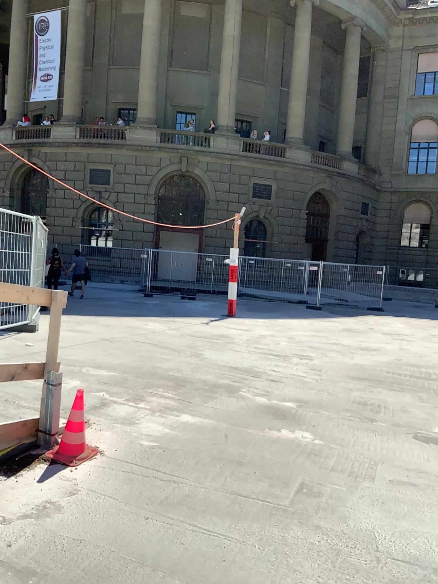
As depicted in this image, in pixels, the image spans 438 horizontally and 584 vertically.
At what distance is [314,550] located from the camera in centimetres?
253

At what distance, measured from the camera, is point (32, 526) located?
8.51 ft

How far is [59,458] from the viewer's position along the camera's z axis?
10.9ft

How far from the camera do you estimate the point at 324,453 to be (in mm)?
3641

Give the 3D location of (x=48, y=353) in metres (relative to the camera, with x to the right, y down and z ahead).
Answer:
(-1.25, 0.46, 3.55)

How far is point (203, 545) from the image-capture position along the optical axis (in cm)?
252

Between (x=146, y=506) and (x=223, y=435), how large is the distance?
1.14 m

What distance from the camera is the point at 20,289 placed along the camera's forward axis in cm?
335

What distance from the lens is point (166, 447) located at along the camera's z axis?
12.0ft

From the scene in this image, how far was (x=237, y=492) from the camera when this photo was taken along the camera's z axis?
304cm

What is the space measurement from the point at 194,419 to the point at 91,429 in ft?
2.78

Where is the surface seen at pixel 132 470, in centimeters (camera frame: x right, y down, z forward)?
(-59, 120, 328)

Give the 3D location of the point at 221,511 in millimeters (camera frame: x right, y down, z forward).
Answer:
(8, 1280, 2834)

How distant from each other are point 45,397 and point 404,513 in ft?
8.24

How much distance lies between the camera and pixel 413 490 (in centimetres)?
321
